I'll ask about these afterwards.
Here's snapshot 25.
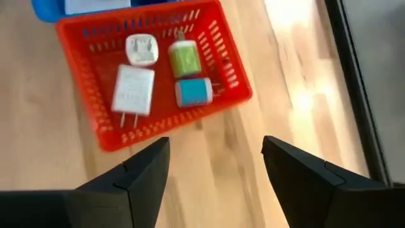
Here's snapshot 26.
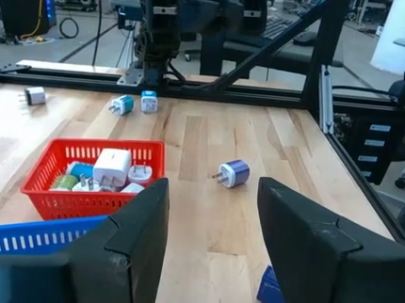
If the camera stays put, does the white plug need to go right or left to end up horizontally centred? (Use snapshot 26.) Right.
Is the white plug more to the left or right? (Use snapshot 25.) Left.
